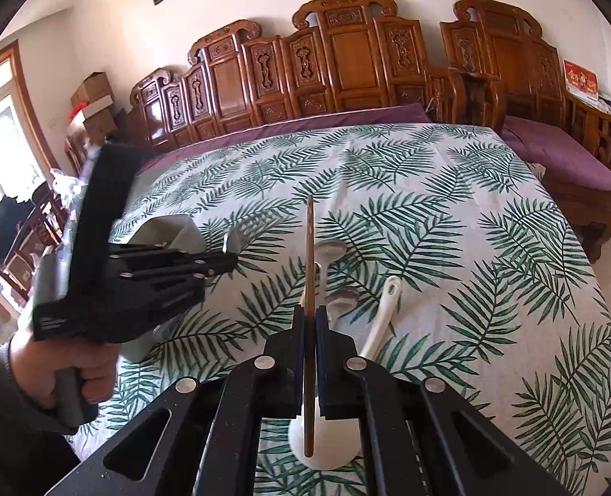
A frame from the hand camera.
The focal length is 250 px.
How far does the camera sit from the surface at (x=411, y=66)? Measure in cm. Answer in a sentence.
From the lens, the surface at (x=411, y=66) is about 85.5 centimetres away.
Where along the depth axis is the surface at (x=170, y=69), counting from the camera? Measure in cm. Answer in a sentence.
The surface at (x=170, y=69) appears at a camera distance of 119.1 centimetres.
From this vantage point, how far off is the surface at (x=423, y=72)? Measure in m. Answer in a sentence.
In camera coordinates, the surface at (x=423, y=72) has a depth of 0.852 metres.
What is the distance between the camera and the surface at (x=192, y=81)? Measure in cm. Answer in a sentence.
The range from the camera to the surface at (x=192, y=81) is 119.8 centimetres.
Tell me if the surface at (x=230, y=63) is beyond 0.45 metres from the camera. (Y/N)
Y.
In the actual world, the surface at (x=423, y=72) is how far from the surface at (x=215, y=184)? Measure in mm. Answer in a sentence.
The distance of the surface at (x=423, y=72) from the surface at (x=215, y=184) is about 1048 millimetres.
